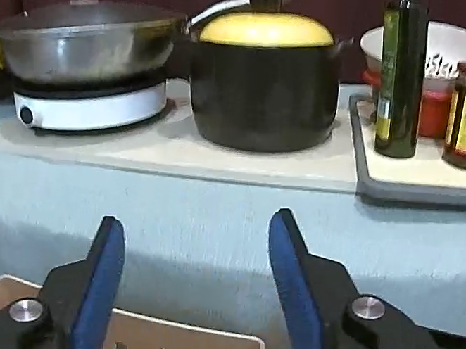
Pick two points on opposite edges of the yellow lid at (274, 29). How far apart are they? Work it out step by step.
True size ≈ 17.3 cm
Edge pixels: (204, 27), (329, 31)
Apparent size = √((329 − 204)² + (31 − 27)²) = 125 px
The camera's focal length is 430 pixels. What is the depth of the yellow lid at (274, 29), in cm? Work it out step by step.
Depth = focal length × true size ÷ apparent size = 430 × 17.3 ÷ 125 = 59.5 cm
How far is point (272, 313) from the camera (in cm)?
41.7
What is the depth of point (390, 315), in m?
0.072
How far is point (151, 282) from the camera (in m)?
0.459
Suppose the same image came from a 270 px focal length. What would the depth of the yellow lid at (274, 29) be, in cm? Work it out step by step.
Depth = focal length × true size ÷ apparent size = 270 × 17.3 ÷ 125 = 37.4 cm
